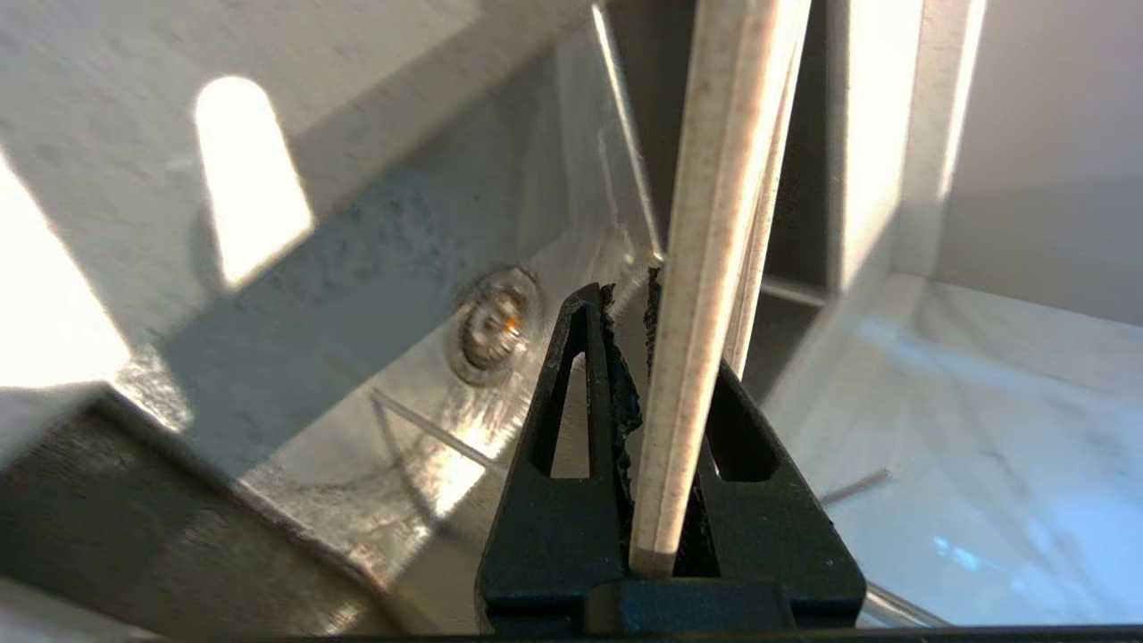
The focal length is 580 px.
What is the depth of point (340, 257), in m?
0.40
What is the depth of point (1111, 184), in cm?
51.8
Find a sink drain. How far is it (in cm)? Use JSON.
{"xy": [497, 315], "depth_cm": 53.0}
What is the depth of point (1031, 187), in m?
0.56
